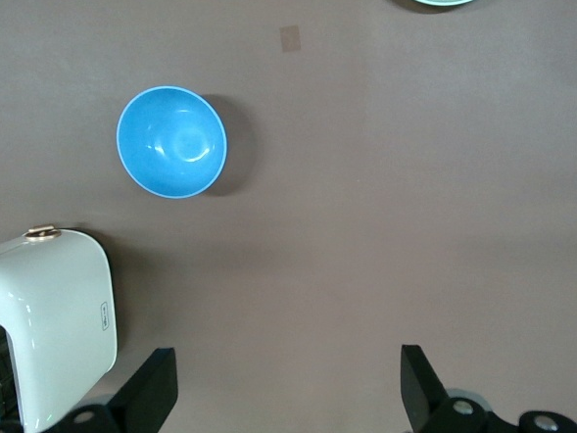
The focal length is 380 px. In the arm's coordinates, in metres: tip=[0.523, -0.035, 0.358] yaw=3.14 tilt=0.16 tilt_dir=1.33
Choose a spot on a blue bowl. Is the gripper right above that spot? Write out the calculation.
Blue bowl: at (170, 132)
Spot straight below the gripper: (317, 190)
Gap right in the picture: about -0.191 m
Gap up in the picture: about 0.081 m
Picture right, in the arm's axes = (cos(yaw), sin(yaw)) = (cos(3.14), sin(3.14)) = (-1.000, 0.002)
Picture up, in the arm's axes = (-sin(yaw), cos(yaw)) = (-0.002, -1.000)
Move = gap right * picture right + gap up * picture up = -0.191 * (-1.000, 0.002) + 0.081 * (-0.002, -1.000) = (0.191, -0.081) m
Target = tip + move = (0.523, -0.035) + (0.191, -0.081) = (0.714, -0.116) m
Distance to move = sqrt(0.191^2 + (-0.081)^2) = 0.207 m
Lined up (within 0.02 m)? 0.207 >= 0.02, so no
